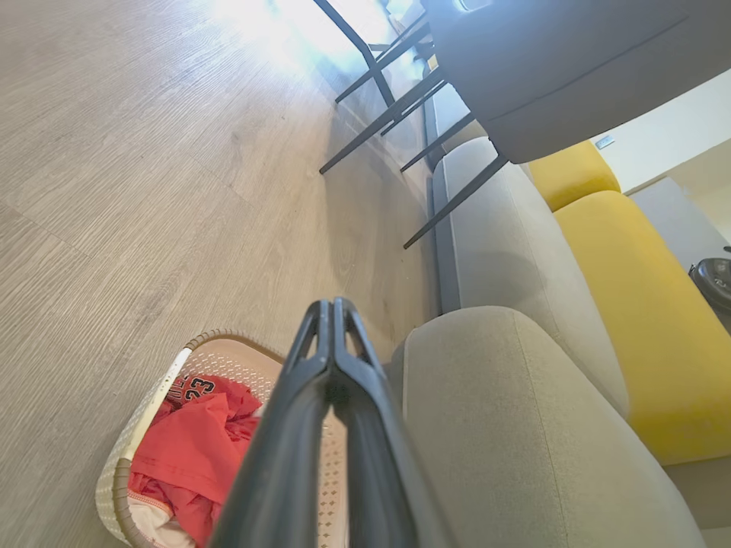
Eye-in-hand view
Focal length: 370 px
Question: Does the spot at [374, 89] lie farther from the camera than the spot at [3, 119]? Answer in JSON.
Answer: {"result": true}

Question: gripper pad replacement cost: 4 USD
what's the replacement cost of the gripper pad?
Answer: 4 USD

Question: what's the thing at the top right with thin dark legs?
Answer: It's a grey chair.

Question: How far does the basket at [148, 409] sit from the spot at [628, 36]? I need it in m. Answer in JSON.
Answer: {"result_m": 1.019}

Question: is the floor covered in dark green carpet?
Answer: No, the floor is light wood-look planking.

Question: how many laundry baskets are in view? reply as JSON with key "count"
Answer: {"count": 1}

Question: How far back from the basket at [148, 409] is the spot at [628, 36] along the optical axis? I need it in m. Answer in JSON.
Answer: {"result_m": 0.419}

